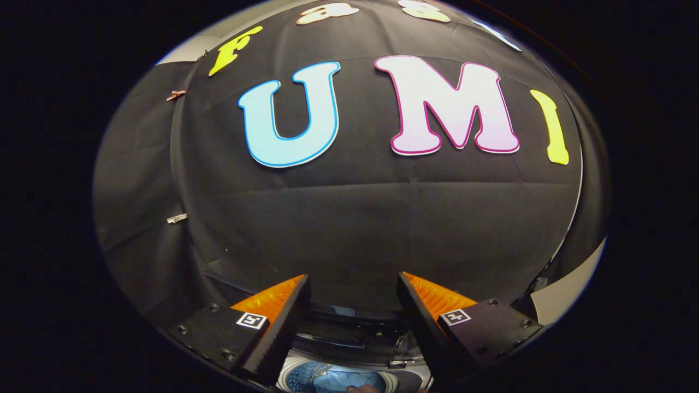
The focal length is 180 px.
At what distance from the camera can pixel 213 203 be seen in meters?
0.522

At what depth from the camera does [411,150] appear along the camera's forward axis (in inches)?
14.45

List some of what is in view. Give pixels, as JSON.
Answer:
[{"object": "round metal drum", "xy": [333, 378]}, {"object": "washing machine", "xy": [350, 350]}]

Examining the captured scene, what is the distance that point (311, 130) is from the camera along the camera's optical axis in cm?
38.8

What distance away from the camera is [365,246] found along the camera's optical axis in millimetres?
459

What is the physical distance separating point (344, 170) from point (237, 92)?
19.17 inches

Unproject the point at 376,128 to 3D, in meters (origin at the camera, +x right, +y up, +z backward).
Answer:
(0.048, 0.193, -0.364)

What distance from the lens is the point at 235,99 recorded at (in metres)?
0.380

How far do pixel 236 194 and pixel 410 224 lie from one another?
529 millimetres

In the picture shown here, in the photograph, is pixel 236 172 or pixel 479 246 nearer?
pixel 479 246

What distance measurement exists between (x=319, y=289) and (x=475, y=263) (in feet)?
1.706

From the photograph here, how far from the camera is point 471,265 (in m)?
0.422

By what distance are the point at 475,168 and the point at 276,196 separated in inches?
20.44

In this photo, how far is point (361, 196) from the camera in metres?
0.420

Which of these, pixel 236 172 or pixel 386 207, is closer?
pixel 386 207

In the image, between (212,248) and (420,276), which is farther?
(212,248)

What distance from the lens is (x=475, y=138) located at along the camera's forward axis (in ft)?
1.059

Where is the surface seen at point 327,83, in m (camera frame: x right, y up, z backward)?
(-0.066, 0.338, -0.339)
